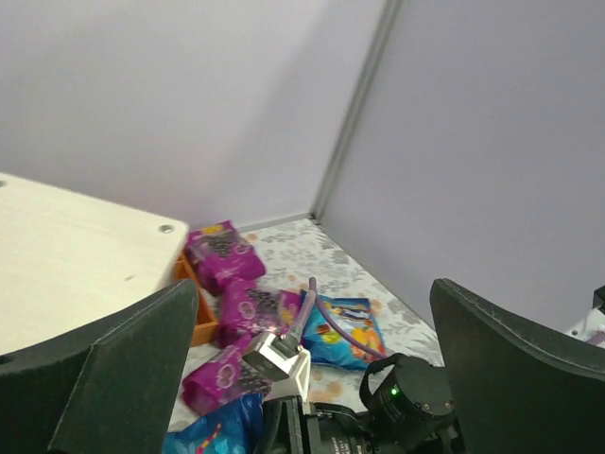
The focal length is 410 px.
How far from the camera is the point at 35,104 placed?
0.63 metres

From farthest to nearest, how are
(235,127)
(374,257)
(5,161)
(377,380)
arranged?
(374,257) → (235,127) → (5,161) → (377,380)

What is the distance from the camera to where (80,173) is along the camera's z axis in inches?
28.71

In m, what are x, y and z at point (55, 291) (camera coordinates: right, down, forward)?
(-0.186, 0.049, 0.312)

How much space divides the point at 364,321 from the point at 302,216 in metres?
0.46

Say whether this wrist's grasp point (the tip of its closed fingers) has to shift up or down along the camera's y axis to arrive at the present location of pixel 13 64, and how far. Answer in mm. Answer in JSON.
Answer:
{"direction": "up", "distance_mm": 246}

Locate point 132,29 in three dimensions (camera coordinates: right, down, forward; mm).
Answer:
(-267, -311, 653)

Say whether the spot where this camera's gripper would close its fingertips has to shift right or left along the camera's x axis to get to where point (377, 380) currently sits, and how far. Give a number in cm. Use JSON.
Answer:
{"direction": "right", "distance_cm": 6.5}

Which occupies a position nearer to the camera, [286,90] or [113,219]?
[113,219]

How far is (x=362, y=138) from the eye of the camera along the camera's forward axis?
1.08 meters

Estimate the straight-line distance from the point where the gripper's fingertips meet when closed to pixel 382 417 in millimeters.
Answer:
241

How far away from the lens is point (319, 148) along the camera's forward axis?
1.10m

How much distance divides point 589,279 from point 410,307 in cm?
39.7

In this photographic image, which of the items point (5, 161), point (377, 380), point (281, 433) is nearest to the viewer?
point (281, 433)

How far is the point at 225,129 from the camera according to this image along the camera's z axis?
2.860ft

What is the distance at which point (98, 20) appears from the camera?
2.027 feet

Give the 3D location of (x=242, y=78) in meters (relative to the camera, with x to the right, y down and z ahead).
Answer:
(-0.120, -0.300, 0.827)

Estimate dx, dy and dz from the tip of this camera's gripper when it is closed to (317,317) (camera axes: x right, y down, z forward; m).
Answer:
(0.024, 0.156, 0.644)

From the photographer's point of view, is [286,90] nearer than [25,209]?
No

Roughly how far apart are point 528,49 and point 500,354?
2.780 ft

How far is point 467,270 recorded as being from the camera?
36.37 inches

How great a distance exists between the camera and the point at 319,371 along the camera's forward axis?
0.75 m

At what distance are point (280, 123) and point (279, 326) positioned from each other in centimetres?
47.6

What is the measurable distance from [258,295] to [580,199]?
2.063 ft

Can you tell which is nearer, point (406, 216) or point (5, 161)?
point (5, 161)

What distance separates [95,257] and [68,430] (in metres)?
0.31

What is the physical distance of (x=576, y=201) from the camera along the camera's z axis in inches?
28.84
